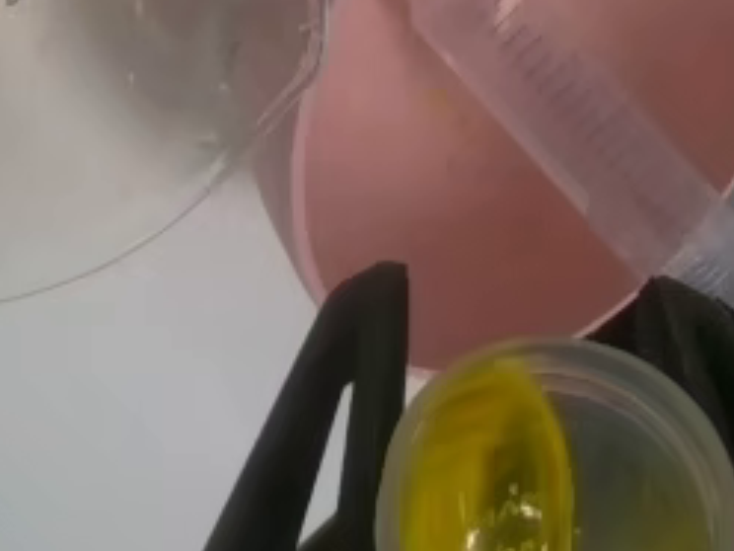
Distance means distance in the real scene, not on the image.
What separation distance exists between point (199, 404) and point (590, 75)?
15.2 centimetres

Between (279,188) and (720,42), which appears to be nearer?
(279,188)

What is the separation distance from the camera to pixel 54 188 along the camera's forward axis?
23.3cm

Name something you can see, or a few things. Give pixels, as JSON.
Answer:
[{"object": "emptied clear tube", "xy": [581, 117]}, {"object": "yellow tube", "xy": [554, 543]}]

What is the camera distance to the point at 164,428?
0.298 metres

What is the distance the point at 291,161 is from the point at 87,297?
4.12 inches

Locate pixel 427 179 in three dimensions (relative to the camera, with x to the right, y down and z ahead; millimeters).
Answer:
(18, -27, 276)

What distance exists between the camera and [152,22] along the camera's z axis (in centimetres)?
22.4

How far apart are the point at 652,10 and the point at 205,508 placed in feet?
0.698

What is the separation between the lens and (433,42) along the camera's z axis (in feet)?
0.811

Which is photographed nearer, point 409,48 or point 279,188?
point 279,188

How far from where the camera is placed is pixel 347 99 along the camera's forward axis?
26.3 centimetres

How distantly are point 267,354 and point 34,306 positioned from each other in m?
0.079

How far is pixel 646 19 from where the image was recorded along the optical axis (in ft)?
0.858

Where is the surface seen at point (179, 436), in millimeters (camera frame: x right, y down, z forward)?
(-58, 51, 304)

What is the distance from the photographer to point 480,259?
0.265m

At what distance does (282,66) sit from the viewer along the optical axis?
181 mm

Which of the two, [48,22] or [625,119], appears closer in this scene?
[48,22]
